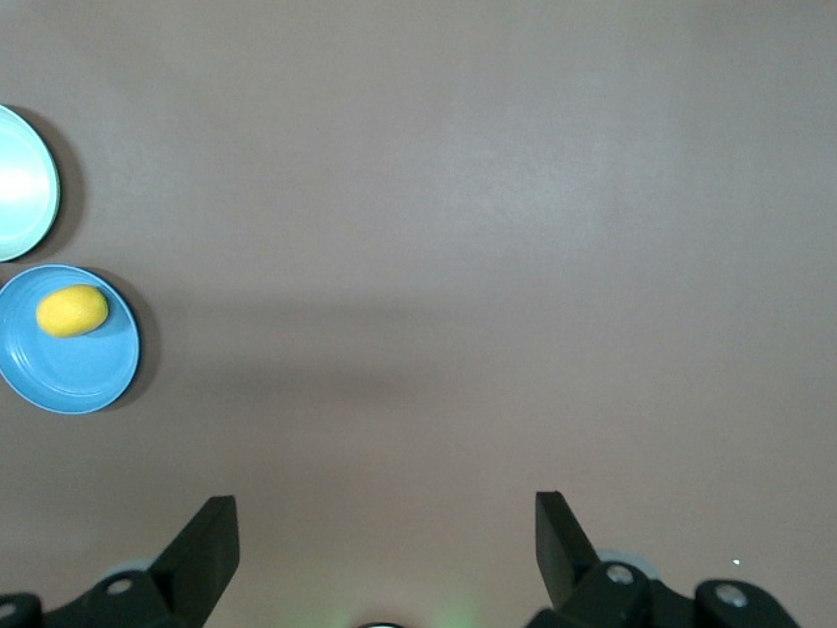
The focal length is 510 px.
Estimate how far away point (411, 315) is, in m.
0.644
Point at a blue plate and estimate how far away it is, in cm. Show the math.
Pixel: (79, 373)
Edge pixels: (70, 266), (70, 414)
Size in the image = 414 - 266 = 148 px
Physical size ≈ 19.8 cm
Depth = focal length · physical size / size in the image = 510 · 19.8 / 148 = 68.2 cm
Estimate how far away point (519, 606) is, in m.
0.704
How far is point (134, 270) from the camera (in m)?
0.655
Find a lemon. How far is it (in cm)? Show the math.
Pixel: (73, 313)
Edge pixels: (64, 288), (79, 334)
Size in the image = √((79 - 64)² + (334 - 288)²) = 48 px
Physical size ≈ 5.9 cm
Depth = focal length · physical size / size in the image = 510 · 5.9 / 48 = 62.7 cm
